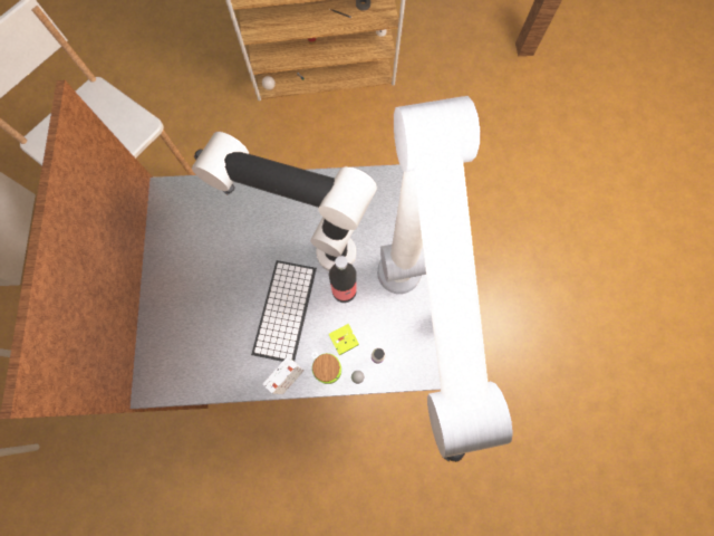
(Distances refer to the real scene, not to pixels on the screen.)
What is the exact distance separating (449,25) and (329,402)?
219.8 centimetres

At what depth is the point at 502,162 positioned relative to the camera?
7.496ft

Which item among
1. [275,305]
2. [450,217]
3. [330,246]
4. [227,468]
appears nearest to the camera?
[450,217]

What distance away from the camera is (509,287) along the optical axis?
82.25 inches

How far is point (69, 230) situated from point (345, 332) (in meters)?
0.744

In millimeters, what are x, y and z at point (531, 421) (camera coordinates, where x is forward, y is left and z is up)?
(1914, -764, -671)

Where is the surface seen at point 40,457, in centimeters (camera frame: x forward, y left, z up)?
(186.5, 134.9, -80.6)

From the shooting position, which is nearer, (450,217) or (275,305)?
(450,217)

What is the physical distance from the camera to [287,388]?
1.250 m

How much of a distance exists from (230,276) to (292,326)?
0.261 metres

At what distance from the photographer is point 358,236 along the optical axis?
1.417 meters

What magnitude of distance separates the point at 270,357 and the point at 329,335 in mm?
187

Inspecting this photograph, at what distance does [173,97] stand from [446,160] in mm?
2191

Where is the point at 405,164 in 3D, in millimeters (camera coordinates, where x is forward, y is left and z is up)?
(720, -80, 170)

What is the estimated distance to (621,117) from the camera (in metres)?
2.367

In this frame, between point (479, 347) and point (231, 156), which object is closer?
point (479, 347)

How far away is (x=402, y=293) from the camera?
134.5 cm

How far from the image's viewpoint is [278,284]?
1355mm

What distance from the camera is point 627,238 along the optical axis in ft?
7.100

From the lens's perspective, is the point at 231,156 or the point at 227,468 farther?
the point at 227,468

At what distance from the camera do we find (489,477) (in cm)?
184.8

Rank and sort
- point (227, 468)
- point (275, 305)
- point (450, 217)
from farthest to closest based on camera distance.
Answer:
point (227, 468) > point (275, 305) > point (450, 217)

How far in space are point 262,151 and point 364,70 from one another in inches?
28.96
